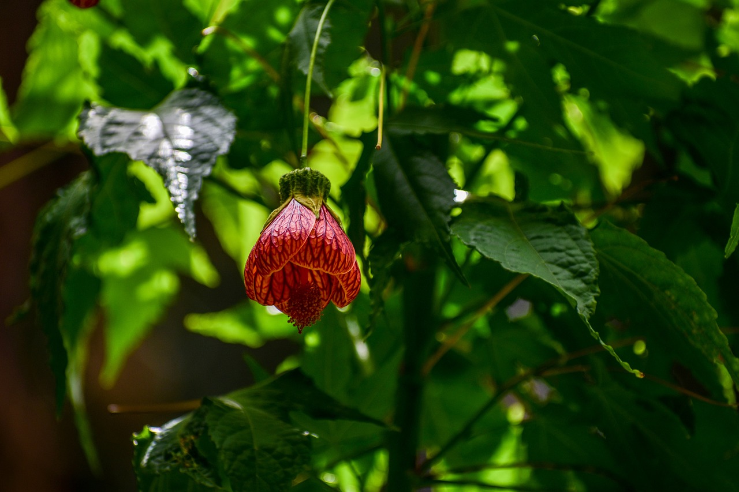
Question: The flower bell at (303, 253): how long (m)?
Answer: About 0.044 m.

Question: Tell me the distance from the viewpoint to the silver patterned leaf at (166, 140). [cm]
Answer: About 24.9 cm.

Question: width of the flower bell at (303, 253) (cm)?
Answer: About 2.8 cm.

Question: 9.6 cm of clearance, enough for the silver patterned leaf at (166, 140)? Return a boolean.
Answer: True

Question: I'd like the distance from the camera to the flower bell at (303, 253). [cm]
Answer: About 24.1 cm.

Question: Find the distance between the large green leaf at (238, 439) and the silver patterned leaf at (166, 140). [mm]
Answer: About 83 mm.

